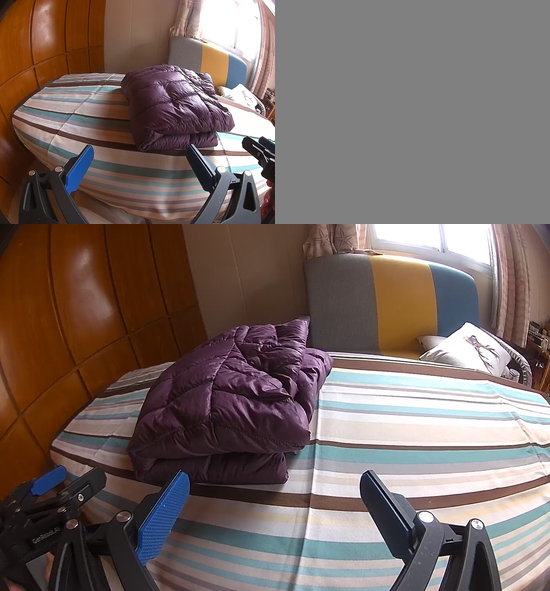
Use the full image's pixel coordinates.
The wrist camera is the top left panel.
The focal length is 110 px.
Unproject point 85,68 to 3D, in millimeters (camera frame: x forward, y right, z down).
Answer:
(1146, -613, -514)

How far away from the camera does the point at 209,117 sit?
0.674 feet

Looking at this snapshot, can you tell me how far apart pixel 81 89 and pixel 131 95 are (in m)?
0.326

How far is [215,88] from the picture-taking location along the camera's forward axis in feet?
3.426

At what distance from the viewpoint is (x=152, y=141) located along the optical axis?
21.3 centimetres

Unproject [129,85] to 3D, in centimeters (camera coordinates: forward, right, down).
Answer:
(34.7, -2.6, -8.3)

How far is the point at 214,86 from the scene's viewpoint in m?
1.043

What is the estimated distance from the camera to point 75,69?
99.5cm

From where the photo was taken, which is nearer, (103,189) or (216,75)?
(103,189)

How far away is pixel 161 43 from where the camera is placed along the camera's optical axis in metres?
1.215

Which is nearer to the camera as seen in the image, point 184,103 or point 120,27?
point 184,103

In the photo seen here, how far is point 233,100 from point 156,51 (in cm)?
107.4

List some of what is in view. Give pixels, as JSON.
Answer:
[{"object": "white printed cushion", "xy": [244, 95]}]

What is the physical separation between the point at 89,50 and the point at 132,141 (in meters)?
1.295

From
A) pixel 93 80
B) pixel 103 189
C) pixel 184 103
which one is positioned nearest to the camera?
pixel 103 189

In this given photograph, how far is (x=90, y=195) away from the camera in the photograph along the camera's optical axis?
154 millimetres

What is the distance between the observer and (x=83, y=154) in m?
0.087

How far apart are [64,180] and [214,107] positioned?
291 millimetres
